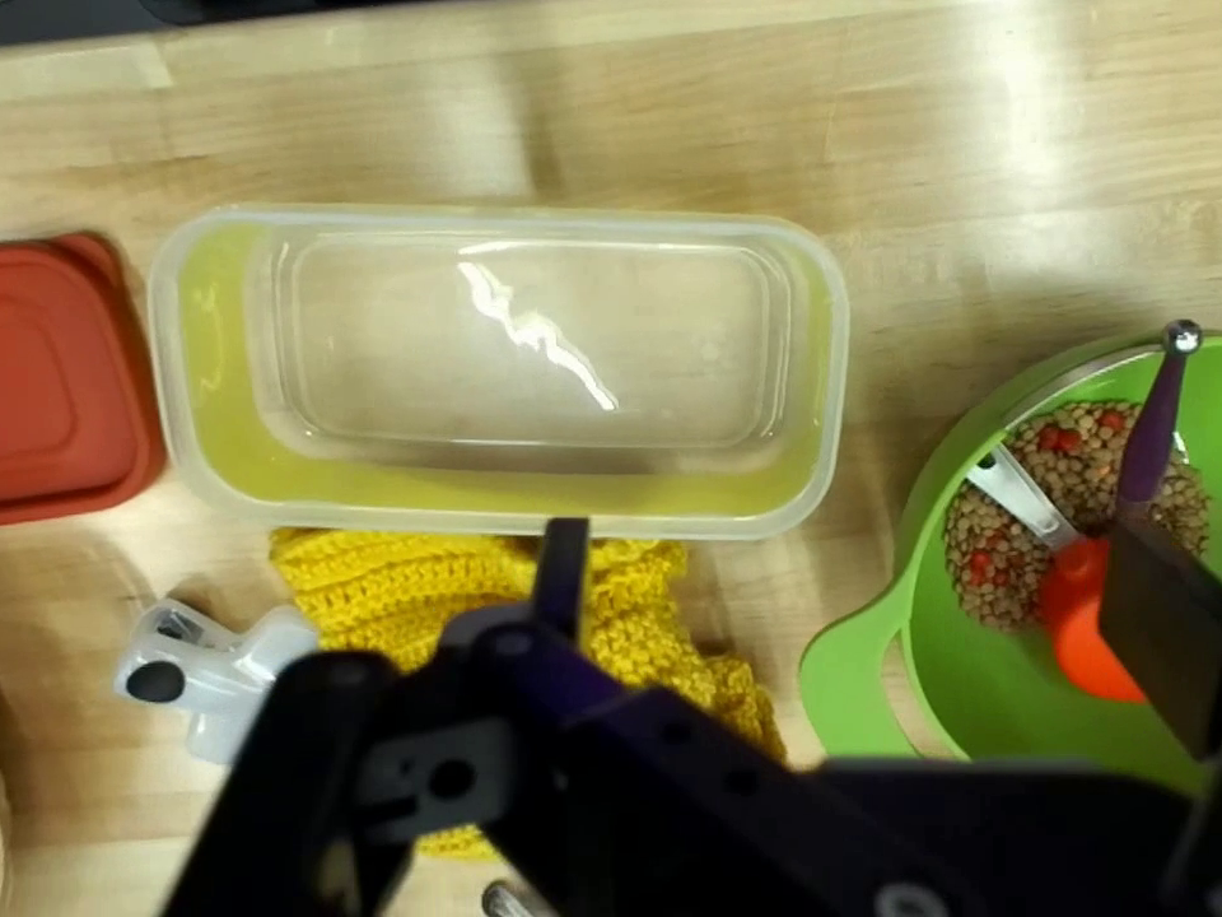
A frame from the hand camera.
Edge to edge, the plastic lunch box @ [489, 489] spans 5.0 inches.
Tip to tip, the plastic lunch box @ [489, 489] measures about 9.6 inches.
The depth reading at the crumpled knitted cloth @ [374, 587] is 15.6 inches.
